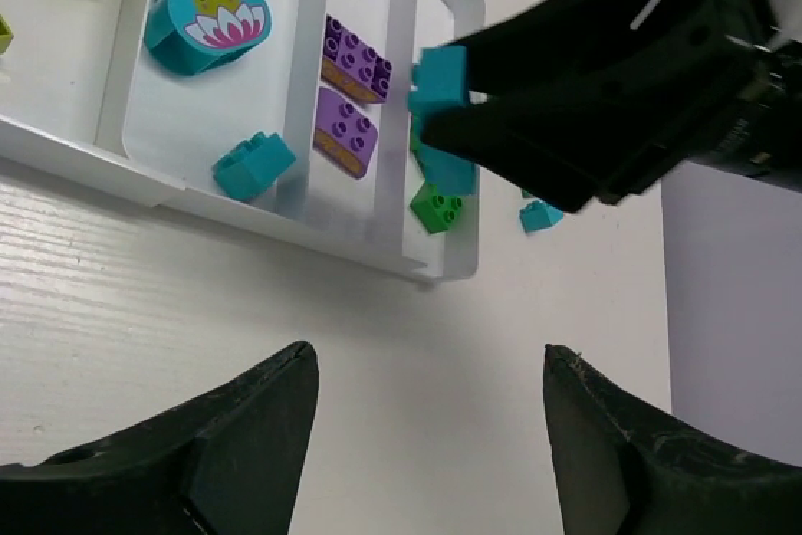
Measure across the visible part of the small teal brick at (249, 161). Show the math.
True size ≈ 2.8 cm
Edges: (236, 145), (270, 186)
Size in the image = √((270 − 236)² + (186 − 145)²) = 53 px
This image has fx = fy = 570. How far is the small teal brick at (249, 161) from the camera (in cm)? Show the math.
Depth = focal length × true size / size in the image = 570 × 2.8 / 53 = 30.1 cm
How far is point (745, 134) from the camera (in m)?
0.229
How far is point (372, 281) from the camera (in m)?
0.408
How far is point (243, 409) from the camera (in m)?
0.098
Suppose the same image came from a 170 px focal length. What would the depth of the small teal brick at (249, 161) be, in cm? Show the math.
Depth = focal length × true size / size in the image = 170 × 2.8 / 53 = 9.0 cm
